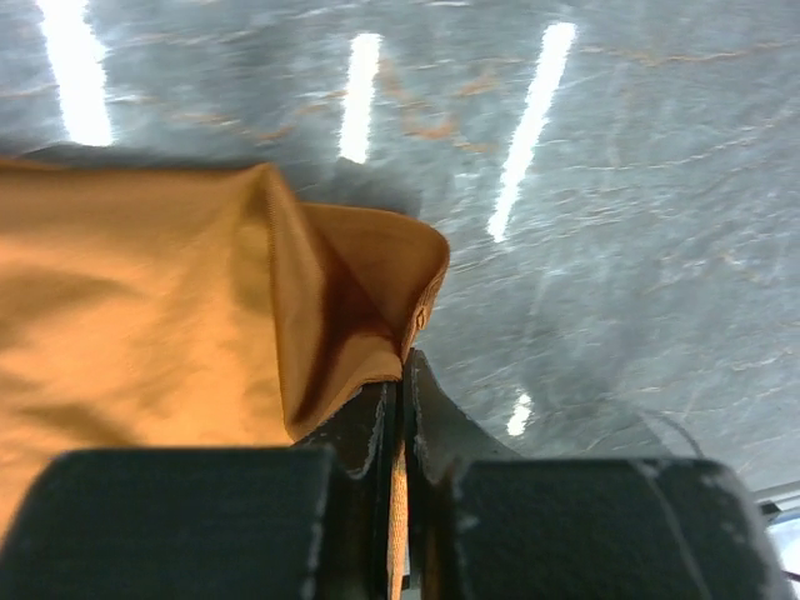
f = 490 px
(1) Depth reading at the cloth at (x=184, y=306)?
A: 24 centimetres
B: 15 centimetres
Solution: B: 15 centimetres
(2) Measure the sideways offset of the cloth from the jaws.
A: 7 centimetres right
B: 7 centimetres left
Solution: B: 7 centimetres left
